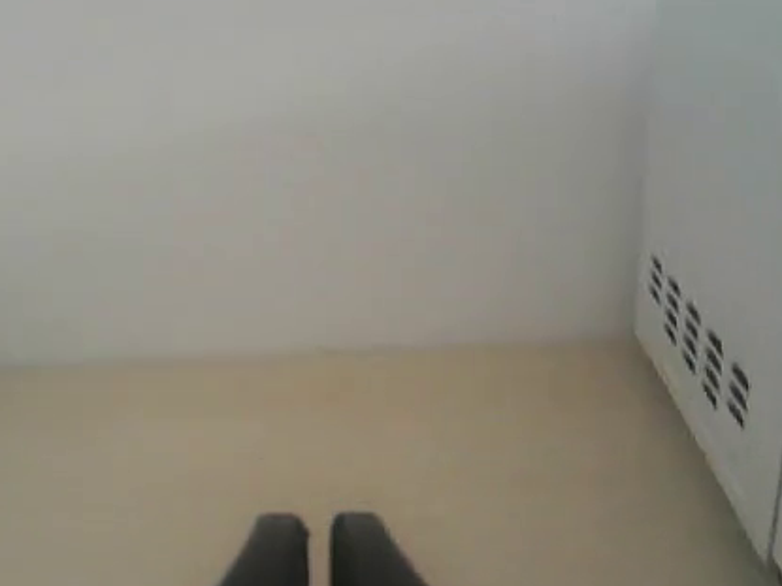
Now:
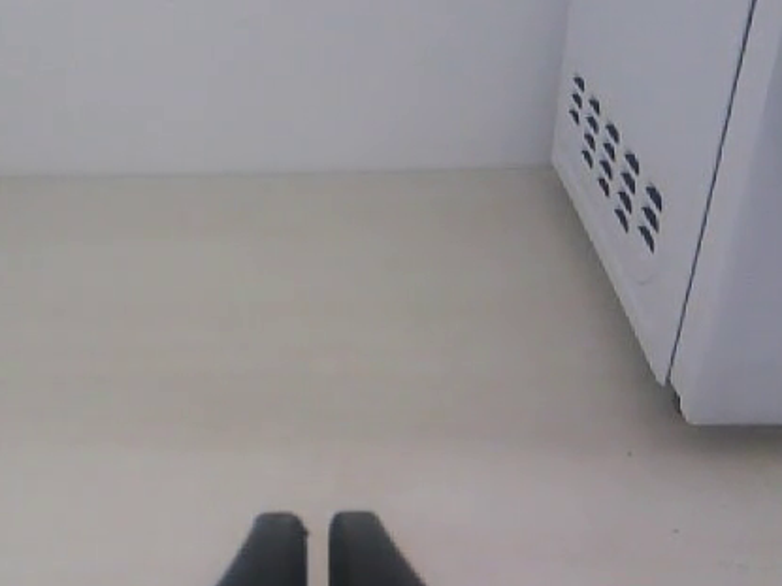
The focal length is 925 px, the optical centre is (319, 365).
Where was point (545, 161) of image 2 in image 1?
[628, 334]
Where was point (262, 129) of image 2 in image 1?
[352, 310]
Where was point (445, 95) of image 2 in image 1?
[526, 275]
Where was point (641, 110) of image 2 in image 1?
[721, 292]
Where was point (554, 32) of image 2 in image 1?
[630, 216]
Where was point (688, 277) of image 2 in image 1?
out of view
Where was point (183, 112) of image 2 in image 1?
[278, 296]
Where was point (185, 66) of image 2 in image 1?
[280, 257]
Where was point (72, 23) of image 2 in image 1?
[179, 223]
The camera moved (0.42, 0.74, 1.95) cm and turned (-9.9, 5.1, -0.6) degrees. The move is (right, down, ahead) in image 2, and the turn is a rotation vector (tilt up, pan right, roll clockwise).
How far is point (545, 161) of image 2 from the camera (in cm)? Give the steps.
Same point in image 1: (628, 334)
Lens distortion: small
Without the rotation = (628, 334) rotated by (9.9, -5.1, 0.6) degrees = (545, 177)
Disparity in y = 177 - 161 = 16 px
Pixels from centre = 177 - 365 = -188 px
Depth = (focal length * move down - pixels from centre * move ahead) / disparity = (925 * 0.74 - (-188) * 1.95) / 16 = (684.5 - (-366.6)) / 16 = 1051.1 / 16 = 65.7 cm
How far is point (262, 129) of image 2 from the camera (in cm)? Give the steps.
Same point in image 1: (352, 310)
Lens distortion: small
Without the rotation = (352, 310) rotated by (9.9, -5.1, 0.6) degrees = (271, 146)
Disparity in y = 146 - 129 = 17 px
Pixels from centre = 146 - 365 = -219 px
Depth = (focal length * move down - pixels from centre * move ahead) / disparity = (925 * 0.74 - (-219) * 1.95) / 17 = (684.5 - (-427.05)) / 17 = 1111.55 / 17 = 65.4 cm
